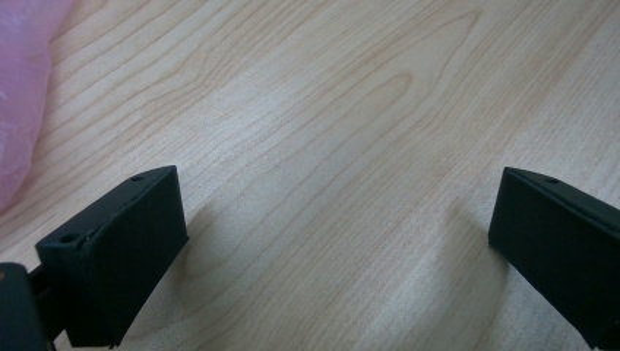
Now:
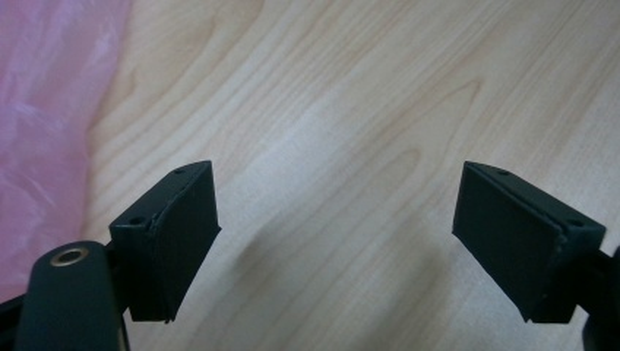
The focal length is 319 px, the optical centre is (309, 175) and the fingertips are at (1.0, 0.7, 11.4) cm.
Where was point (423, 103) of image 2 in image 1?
[418, 30]
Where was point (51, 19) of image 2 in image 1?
out of view
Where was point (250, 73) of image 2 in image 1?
out of view
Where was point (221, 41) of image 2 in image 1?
out of view
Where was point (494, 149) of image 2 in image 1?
[490, 78]
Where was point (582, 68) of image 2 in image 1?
[584, 4]
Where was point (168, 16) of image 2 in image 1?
out of view
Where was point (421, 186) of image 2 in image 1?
[413, 109]
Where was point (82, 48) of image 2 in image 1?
out of view
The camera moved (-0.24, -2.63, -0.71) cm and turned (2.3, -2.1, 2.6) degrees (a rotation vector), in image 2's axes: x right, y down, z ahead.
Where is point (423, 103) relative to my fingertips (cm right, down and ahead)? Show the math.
In image 1: (418, 30)
Lens distortion: small
Without the rotation = (418, 30) rotated by (-2.3, 2.1, -2.6) degrees = (423, 38)
Shift in y = 38 − 103 = -65 px
Pixels from centre = 38 − 175 = -137 px
Depth = (focal length × move down − pixels from centre × move ahead) / shift = (319 × (-2.63) − (-137) × (-0.71)) / (-65) = (-838.97 − 97.27) / (-65) = -936.24 / (-65) = 14.4 cm
Right of the camera = (x − centre x) × depth / focal length = (423 − 309) × 14.4 / 319 = 5.1 cm
Down from the camera = (y − centre y) × depth / focal length = (103 − 175) × 14.4 / 319 = -3.3 cm
From the fingertips = (right, down, depth) − fingertips = (5.1, -3.3, 14.4) − (1.0, 0.7, 11.4) = (4.1, -4.0, 3.0) cm
If I closed now, would that point be between the fingertips? no
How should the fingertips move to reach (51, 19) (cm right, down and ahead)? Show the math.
In image 1: out of view, so can't triangulate
Depth by eye ≈ 18.2 cm
Right of the camera ≈ -14.9 cm
Down from the camera ≈ -9.0 cm
From the fingertips = (right, down, depth) − fingertips = (-14.9, -9.0, 18.2) − (1.0, 0.7, 11.4) = (-15.9, -9.7, 6.8) cm
If I closed now, would that point be between the fingertips? no
